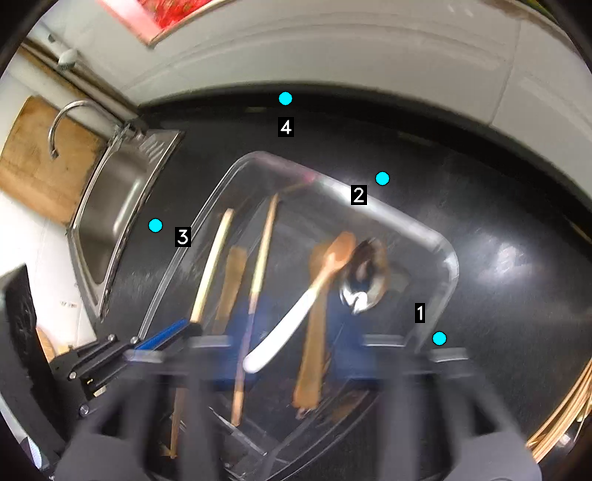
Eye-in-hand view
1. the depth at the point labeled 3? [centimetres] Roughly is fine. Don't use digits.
twenty-nine centimetres
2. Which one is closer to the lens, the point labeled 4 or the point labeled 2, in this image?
the point labeled 2
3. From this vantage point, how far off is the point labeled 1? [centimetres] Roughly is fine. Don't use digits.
fifteen centimetres
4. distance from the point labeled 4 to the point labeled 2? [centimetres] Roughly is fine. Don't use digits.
sixteen centimetres
